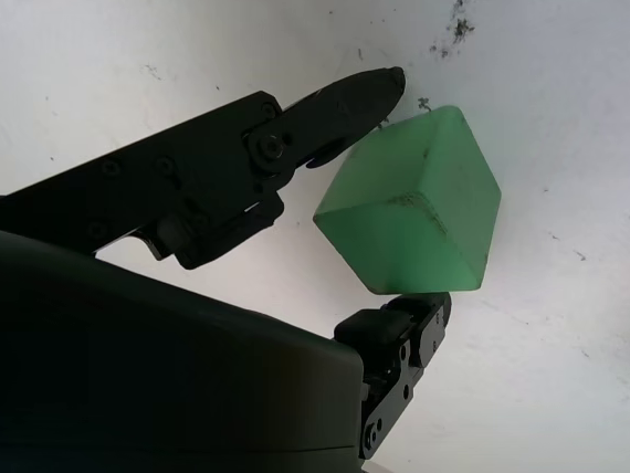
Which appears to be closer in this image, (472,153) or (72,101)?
(472,153)

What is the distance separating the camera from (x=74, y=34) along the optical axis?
0.712ft

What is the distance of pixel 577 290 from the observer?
19.9 cm

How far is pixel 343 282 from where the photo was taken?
0.282 m

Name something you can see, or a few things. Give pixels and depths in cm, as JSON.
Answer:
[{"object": "green block", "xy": [411, 205], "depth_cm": 13.5}]

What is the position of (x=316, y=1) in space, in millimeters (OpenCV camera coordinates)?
(1, -82, 152)

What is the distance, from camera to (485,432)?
0.365 metres

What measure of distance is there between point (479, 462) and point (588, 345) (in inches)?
10.37

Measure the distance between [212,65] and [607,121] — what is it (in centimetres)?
15.5

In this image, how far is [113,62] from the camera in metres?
0.219

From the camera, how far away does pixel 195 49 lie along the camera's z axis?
0.625 feet

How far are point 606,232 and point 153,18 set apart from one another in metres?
0.209

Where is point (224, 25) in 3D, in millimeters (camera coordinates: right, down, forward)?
(-36, -84, 176)

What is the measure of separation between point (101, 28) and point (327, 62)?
11.6 cm

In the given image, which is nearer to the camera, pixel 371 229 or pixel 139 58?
pixel 371 229

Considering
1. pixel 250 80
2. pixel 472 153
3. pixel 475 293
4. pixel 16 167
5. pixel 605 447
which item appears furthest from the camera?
pixel 16 167

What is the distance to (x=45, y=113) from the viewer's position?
28.1 cm

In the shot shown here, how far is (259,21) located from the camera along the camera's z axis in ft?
0.550
